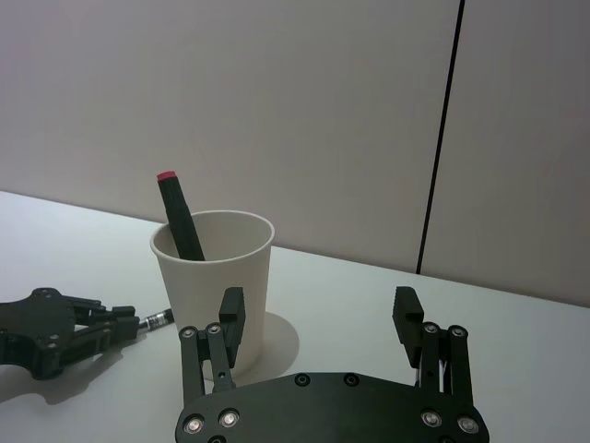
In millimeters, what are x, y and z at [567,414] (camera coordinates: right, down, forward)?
(194, 138, 257)

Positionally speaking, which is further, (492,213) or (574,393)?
(492,213)

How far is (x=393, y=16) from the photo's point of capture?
34.3 centimetres

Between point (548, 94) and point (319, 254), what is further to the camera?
point (319, 254)

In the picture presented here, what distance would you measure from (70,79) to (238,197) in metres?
0.302

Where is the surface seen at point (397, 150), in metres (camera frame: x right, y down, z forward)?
(0.109, -0.076, 0.389)

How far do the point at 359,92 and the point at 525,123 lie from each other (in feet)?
0.527

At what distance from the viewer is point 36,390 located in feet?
0.882

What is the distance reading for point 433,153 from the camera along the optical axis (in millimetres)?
377

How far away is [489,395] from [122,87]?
541 millimetres

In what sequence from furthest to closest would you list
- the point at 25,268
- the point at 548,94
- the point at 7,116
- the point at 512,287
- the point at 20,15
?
the point at 7,116 → the point at 20,15 → the point at 25,268 → the point at 512,287 → the point at 548,94

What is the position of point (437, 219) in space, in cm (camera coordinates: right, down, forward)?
(15.6, -0.3, 40.1)

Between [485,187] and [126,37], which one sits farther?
[126,37]

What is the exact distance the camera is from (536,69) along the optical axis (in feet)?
1.040

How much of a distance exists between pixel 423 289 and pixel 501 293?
0.274 ft

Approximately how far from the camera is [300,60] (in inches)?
15.33

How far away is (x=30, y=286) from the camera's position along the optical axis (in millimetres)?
392

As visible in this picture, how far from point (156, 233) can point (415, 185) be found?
0.272 metres

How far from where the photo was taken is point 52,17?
1.593ft

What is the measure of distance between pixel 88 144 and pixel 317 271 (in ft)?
1.324

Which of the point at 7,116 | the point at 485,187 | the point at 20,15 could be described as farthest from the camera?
the point at 7,116

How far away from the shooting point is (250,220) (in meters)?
0.297

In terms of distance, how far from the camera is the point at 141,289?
39.3cm
